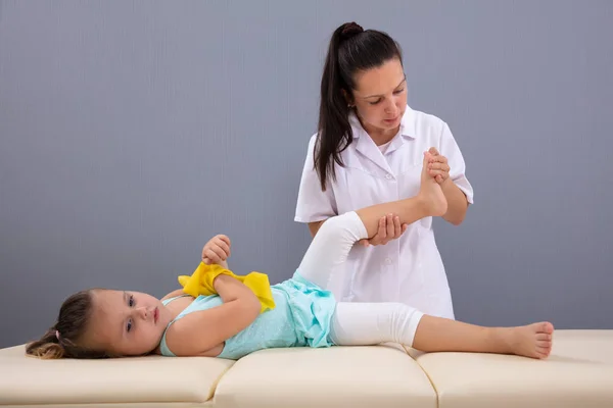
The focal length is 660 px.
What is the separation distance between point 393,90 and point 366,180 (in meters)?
0.32

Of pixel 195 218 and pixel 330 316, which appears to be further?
pixel 195 218

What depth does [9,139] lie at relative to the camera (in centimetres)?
274

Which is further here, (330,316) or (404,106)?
(404,106)

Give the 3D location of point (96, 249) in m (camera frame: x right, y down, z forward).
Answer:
(-0.87, 0.19, 2.73)

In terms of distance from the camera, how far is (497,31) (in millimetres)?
2691

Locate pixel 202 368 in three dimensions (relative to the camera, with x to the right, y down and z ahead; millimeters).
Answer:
(-210, 334, 1341)

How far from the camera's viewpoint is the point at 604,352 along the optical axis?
4.92 feet

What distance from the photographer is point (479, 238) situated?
2.68 m

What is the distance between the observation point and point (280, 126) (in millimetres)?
2717

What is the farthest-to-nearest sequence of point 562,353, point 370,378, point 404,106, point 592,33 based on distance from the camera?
point 592,33, point 404,106, point 562,353, point 370,378

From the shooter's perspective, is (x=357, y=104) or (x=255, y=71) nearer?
(x=357, y=104)

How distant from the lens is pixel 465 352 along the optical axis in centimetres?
151

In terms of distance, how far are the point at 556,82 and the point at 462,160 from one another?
814 millimetres

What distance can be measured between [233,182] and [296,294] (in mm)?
1076

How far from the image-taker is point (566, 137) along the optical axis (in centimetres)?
267

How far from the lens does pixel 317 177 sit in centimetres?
215

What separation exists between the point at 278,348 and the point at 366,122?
86 cm

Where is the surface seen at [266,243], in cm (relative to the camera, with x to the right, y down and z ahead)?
(-17, 16, 271)

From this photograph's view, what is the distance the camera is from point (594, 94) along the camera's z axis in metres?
2.68

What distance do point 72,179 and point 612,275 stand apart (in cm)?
225

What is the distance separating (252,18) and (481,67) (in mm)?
958

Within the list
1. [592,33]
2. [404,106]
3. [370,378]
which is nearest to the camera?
[370,378]
